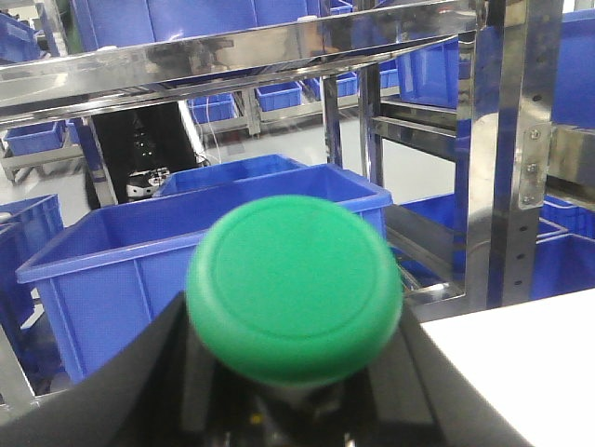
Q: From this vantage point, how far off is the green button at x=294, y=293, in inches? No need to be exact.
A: 3 inches
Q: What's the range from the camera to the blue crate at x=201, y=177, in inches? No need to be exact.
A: 50 inches
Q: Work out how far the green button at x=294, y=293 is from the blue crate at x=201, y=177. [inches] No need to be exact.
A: 48 inches
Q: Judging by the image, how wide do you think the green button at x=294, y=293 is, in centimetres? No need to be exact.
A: 4 centimetres
